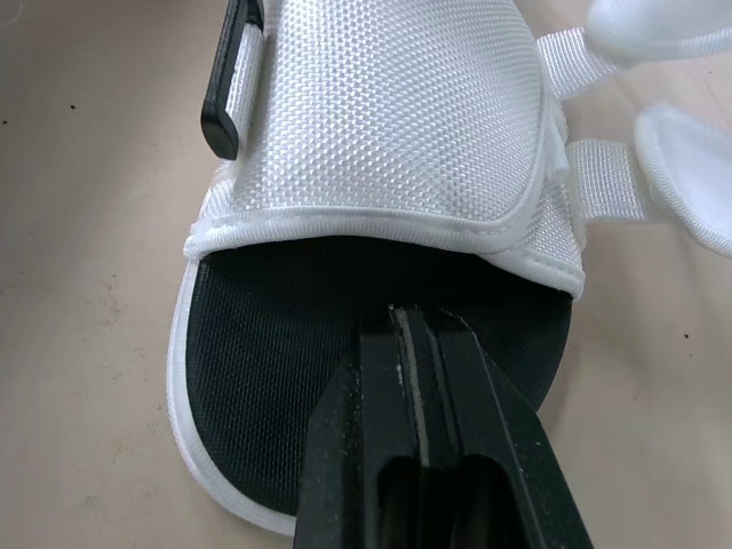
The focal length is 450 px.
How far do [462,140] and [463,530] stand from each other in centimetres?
7.4

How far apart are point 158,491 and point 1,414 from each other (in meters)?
0.03

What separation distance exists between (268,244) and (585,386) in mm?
104

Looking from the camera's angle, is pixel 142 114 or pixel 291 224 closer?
pixel 291 224

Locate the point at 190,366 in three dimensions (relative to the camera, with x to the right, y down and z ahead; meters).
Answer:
(-0.035, 0.018, 0.087)

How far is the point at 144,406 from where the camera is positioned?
91 mm

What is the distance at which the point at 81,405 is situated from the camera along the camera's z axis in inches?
3.52

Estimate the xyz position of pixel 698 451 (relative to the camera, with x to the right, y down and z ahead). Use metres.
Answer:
(0.106, 0.056, 0.142)

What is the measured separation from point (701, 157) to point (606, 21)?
0.05 m

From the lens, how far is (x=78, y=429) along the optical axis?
0.287 ft

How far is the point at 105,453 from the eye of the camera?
8.6 cm

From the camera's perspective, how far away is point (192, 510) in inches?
3.31

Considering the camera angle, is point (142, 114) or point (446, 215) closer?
point (446, 215)

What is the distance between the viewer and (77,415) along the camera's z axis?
0.09 meters

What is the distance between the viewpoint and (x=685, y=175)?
0.12 m

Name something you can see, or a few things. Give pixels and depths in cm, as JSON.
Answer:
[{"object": "black footbed", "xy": [262, 332], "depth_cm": 9.1}]

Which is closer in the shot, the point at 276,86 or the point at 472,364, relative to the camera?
the point at 472,364

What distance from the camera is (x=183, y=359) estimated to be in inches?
3.48
